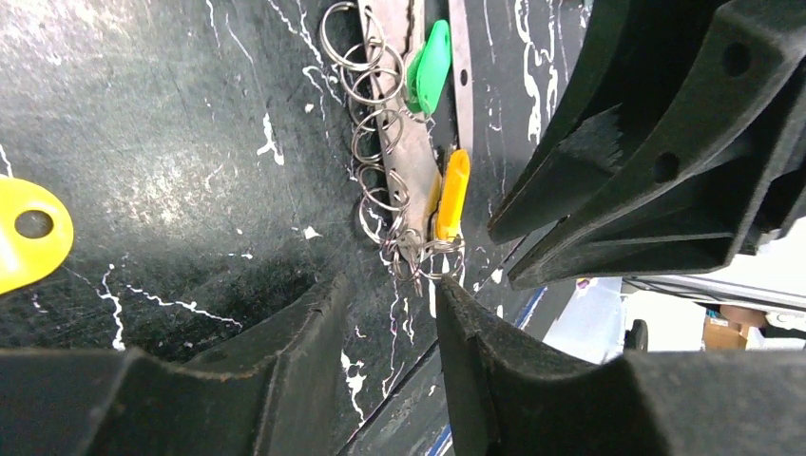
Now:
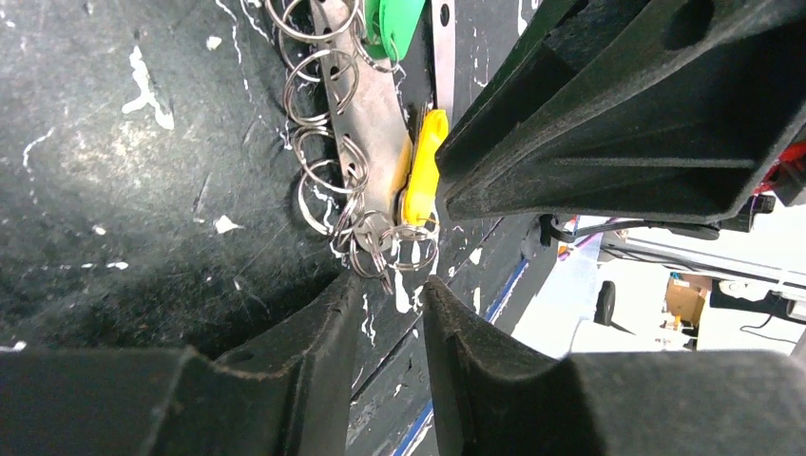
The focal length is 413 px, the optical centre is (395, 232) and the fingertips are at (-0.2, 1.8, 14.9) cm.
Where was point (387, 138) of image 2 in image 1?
[422, 172]
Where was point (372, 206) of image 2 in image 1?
[412, 225]
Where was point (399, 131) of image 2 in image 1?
[431, 167]
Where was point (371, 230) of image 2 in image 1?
[410, 244]
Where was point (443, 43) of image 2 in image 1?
[463, 98]
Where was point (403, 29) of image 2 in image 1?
[433, 92]
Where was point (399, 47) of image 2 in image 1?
[431, 104]
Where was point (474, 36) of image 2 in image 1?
[488, 91]
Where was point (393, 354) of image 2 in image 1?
[429, 356]
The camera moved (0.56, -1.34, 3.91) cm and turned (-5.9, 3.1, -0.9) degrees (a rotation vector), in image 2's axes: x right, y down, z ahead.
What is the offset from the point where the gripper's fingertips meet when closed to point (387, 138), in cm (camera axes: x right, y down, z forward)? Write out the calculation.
In image 1: (422, 172)
Lens distortion: small
With the camera's turn undone = (422, 172) rotated by (5.9, -3.1, 0.9) degrees = (401, 128)
Shift in x = 401 - 387 = 14 px
Pixels from centre = 401 - 395 = 6 px
Depth = (focal length × move right - pixels from centre × move ahead) / shift = (413 × 0.56 - 6 × 3.91) / 14 = (231.28 - 23.46) / 14 = 207.82 / 14 = 14.8 cm
Right of the camera = (x - centre x) × depth / focal length = (387 - 395) × 14.8 / 413 = -0.3 cm
Down from the camera = (y - centre y) × depth / focal length = (138 - 232) × 14.8 / 413 = -3.4 cm
From the fingertips = (right, down, depth) - fingertips = (-0.3, -3.4, 14.8) - (-0.2, 1.8, 14.9) = (-0.1, -5.2, -0.1) cm
Would the fingertips close on that exact spot? no
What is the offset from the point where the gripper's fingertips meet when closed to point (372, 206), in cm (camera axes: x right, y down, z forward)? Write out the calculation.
In image 1: (412, 225)
Lens distortion: small
With the camera's turn undone = (412, 225) rotated by (5.9, -3.1, 0.9) degrees = (390, 182)
Shift in y = 182 - 206 = -24 px
Pixels from centre = 182 - 232 = -50 px
Depth = (focal length × move down - pixels from centre × move ahead) / shift = (413 × (-1.34) - (-50) × 3.91) / (-24) = (-553.42 - (-195.5)) / (-24) = -357.92 / (-24) = 14.9 cm
Right of the camera = (x - centre x) × depth / focal length = (372 - 395) × 14.9 / 413 = -0.8 cm
Down from the camera = (y - centre y) × depth / focal length = (206 - 232) × 14.9 / 413 = -0.9 cm
From the fingertips = (right, down, depth) - fingertips = (-0.8, -0.9, 14.9) - (-0.2, 1.8, 14.9) = (-0.6, -2.7, 0.0) cm
Would the fingertips close on that exact spot? no
